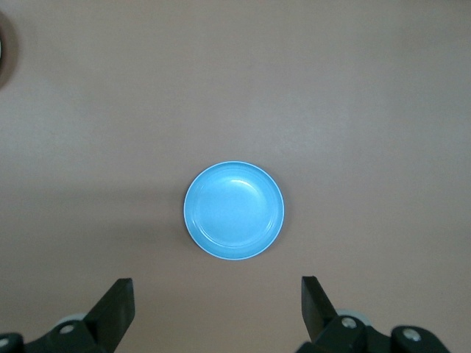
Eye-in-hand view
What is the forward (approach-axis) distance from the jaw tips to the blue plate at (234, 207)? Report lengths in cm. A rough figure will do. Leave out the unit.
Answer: 41
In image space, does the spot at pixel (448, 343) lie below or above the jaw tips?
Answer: below
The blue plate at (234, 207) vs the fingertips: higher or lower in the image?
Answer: higher
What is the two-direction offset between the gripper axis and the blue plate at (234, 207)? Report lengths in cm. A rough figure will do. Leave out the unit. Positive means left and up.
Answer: (-1, -5)
